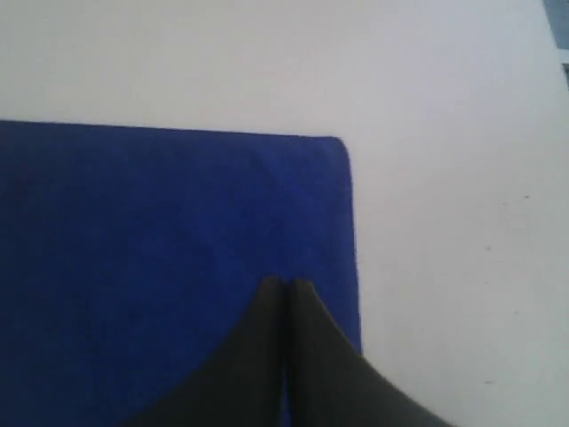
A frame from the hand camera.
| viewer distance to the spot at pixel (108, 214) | 9 inches |
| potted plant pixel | not found |
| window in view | no |
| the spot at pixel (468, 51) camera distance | 14 inches |
